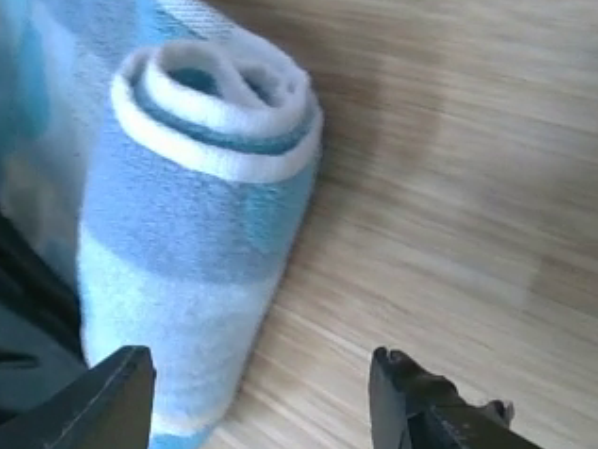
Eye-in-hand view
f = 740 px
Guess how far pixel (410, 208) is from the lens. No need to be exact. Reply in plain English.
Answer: Pixel (410, 208) sits 17 centimetres from the camera.
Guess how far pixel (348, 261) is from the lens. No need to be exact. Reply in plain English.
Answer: Pixel (348, 261) sits 19 centimetres from the camera.
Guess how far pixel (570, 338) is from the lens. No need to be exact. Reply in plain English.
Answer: Pixel (570, 338) sits 15 centimetres from the camera.
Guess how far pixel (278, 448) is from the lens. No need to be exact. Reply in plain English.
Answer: Pixel (278, 448) sits 23 centimetres from the camera.
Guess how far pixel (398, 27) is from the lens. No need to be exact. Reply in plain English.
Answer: Pixel (398, 27) sits 16 centimetres from the camera.
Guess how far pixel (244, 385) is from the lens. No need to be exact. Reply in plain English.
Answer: Pixel (244, 385) sits 24 centimetres from the camera.
